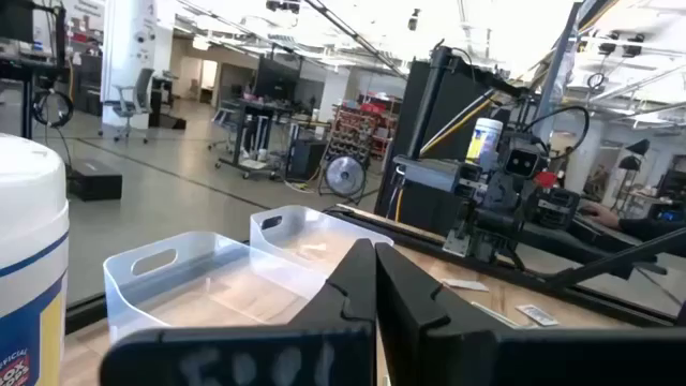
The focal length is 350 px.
Operator: Which is closer to the camera if you compare pixel column 10, row 151 and pixel column 166, row 89?
Robot: pixel column 10, row 151
Operator: Quick one: depth of pixel column 113, row 39? Report lengths in m.
Robot: around 3.64 metres
Operator: Tell me the distance from the camera to pixel column 404, row 138. Report lengths in m.
Robot: around 1.64 metres
Operator: How far does the camera sit from pixel column 646, row 108? Report lengths in m.
Robot: around 4.12 metres
Operator: Estimate the distance between the camera and pixel column 533, row 46. Report lengths in m.
Robot: around 4.25 metres
Operator: Does pixel column 91, row 80 sit beyond the 2 metres mark from the camera? (yes/no)
Robot: yes
